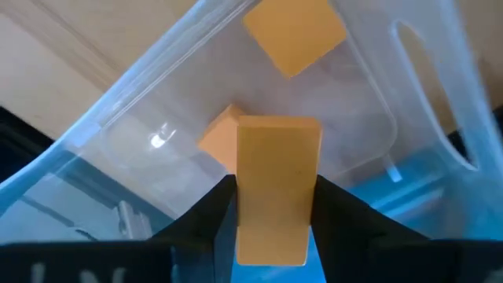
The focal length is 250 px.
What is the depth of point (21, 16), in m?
0.144
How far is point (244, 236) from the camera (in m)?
0.100
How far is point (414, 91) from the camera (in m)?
0.140
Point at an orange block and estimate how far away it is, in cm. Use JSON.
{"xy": [277, 185], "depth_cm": 9.2}
